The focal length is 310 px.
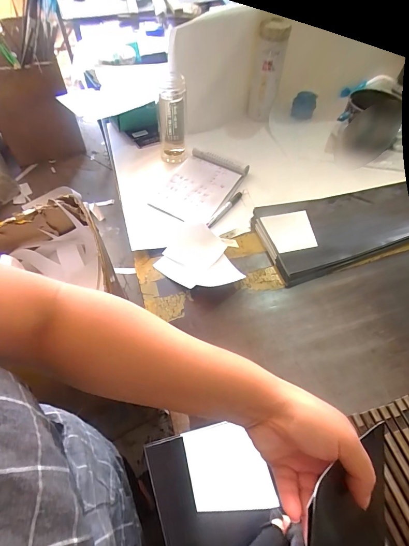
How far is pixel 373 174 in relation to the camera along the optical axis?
744 mm

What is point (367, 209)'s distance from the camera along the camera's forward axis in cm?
63.2

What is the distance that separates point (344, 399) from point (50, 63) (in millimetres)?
2254

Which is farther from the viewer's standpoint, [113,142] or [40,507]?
[113,142]

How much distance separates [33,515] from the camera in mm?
167

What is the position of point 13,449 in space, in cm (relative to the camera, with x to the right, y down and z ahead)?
(-10.6, 9.8, 16.9)

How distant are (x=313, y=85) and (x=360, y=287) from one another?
608 millimetres

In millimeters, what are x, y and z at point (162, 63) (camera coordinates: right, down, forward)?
(-141, -705, 1031)

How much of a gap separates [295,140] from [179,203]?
0.362m

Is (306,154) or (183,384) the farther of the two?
(306,154)

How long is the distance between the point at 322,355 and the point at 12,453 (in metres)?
0.416

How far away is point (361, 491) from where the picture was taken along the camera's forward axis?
232mm

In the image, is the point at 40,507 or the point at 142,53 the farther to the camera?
the point at 142,53

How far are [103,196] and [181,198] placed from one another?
1.569 metres

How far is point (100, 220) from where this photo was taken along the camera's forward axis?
1914 millimetres

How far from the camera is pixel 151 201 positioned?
67.6cm

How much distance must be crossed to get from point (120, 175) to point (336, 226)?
51.3 centimetres

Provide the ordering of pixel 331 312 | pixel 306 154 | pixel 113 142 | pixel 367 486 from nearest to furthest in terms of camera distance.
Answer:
pixel 367 486
pixel 331 312
pixel 306 154
pixel 113 142

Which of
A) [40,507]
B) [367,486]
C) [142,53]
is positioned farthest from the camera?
[142,53]

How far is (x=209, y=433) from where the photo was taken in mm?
405

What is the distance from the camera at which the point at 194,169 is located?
733mm

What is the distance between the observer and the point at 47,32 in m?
1.811

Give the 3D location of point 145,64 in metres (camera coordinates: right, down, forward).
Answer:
(-0.198, -0.695, 1.019)
